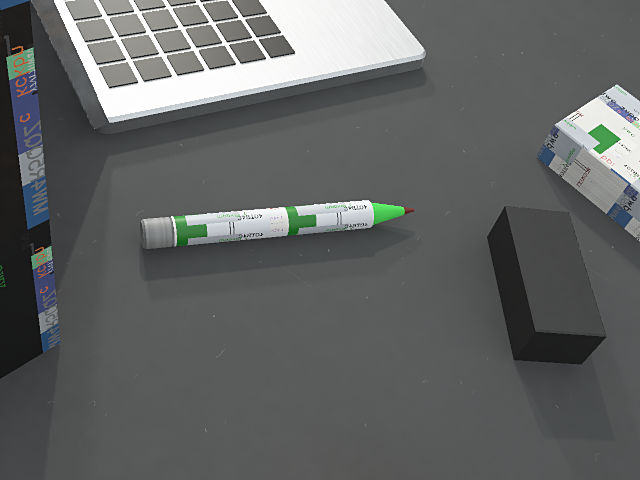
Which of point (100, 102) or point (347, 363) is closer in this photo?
point (347, 363)

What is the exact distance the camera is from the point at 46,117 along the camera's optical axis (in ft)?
1.379

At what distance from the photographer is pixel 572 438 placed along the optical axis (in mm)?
365

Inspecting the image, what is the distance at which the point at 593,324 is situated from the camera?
37.3cm

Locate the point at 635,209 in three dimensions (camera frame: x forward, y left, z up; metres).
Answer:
(0.443, -0.172, 0.017)

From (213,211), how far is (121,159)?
0.055 meters

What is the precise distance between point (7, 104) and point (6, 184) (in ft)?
0.105

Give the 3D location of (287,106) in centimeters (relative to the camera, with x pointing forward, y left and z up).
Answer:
(46.2, 1.8, 7.6)

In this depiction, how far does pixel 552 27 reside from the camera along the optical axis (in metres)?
0.566

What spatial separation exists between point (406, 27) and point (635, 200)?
176mm

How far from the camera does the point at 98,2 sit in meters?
0.466

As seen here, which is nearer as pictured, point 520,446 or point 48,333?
point 48,333

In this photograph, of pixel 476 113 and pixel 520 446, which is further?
pixel 476 113

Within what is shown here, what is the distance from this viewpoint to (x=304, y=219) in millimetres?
396

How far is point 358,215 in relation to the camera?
0.405 metres

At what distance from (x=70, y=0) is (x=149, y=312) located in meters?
0.207

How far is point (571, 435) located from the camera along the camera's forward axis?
36.6 centimetres
